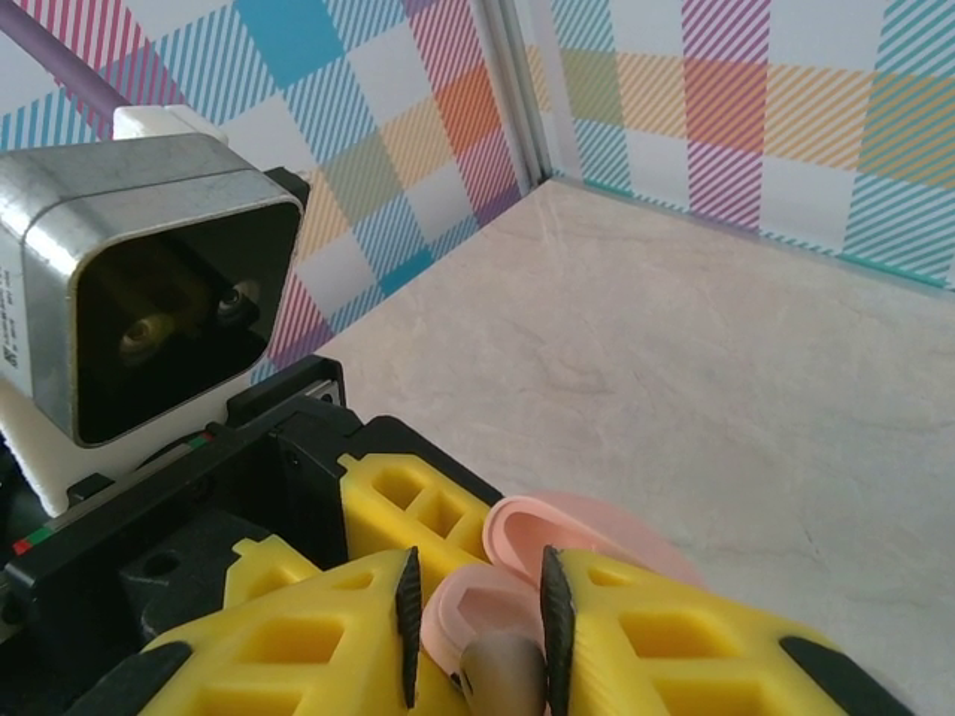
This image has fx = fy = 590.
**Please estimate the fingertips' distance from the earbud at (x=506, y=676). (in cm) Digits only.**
1.7

